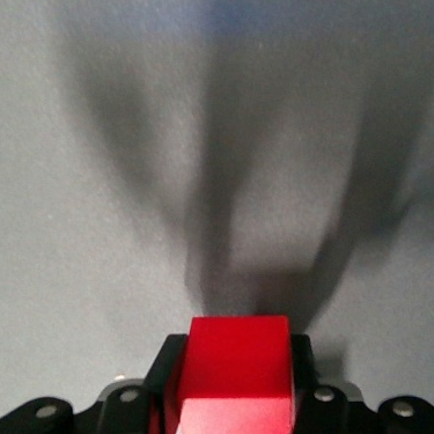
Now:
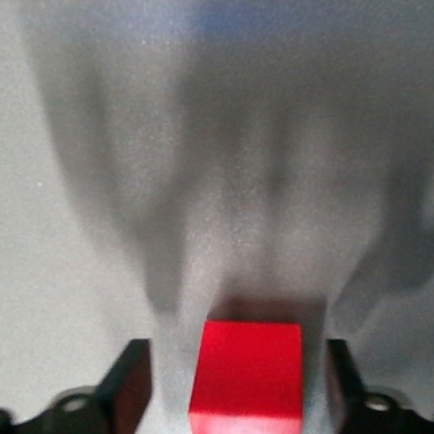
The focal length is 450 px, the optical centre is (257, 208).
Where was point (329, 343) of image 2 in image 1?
on the gripper
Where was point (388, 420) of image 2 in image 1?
on the gripper
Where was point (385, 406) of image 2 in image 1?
on the gripper
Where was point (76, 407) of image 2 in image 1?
on the gripper
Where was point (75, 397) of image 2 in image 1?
on the gripper
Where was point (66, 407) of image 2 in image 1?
on the gripper
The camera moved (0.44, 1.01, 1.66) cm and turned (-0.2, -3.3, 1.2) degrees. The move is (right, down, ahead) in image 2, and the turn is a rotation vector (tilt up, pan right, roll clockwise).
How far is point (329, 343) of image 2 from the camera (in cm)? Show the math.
Same point in image 1: it moves with the camera, so can't triangulate
Depth: about 14.8 cm
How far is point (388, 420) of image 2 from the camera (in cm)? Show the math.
Same point in image 1: it moves with the camera, so can't triangulate
Depth: about 10.5 cm
